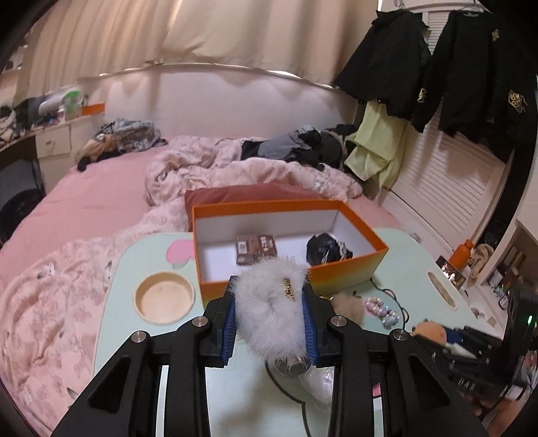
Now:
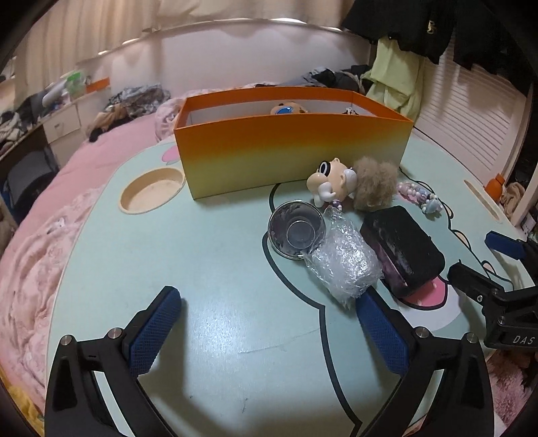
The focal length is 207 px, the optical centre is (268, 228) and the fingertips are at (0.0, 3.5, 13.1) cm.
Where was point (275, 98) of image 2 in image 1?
[272, 210]
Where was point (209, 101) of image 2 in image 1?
[216, 210]
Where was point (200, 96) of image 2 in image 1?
[208, 202]
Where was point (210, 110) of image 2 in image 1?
[215, 220]
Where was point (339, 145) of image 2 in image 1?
[325, 281]
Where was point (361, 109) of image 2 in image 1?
[344, 220]
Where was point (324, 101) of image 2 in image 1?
[315, 211]
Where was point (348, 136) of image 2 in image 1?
[333, 274]
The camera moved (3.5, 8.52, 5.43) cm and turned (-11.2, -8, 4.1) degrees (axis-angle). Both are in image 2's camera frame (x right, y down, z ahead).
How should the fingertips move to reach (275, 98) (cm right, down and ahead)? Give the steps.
Same point in image 1: (272, 210)
Lens distortion: too large to triangulate
Estimated depth ~ 23.3 cm
Right of the camera ~ 0.8 cm
Down from the camera ~ -17.0 cm
From the fingertips = (right, down, depth) - fingertips = (0.8, -17.0, 23.3) - (0.0, 3.5, 13.1) = (0.8, -20.5, 10.2) cm
Between the fingers? no
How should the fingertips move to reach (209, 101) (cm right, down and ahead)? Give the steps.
Same point in image 1: (216, 210)
Lens distortion: too large to triangulate
Estimated depth ~ 21.4 cm
Right of the camera ~ -7.3 cm
Down from the camera ~ -15.7 cm
From the fingertips = (right, down, depth) - fingertips = (-7.3, -15.7, 21.4) - (0.0, 3.5, 13.1) = (-7.3, -19.2, 8.3) cm
Between the fingers? no
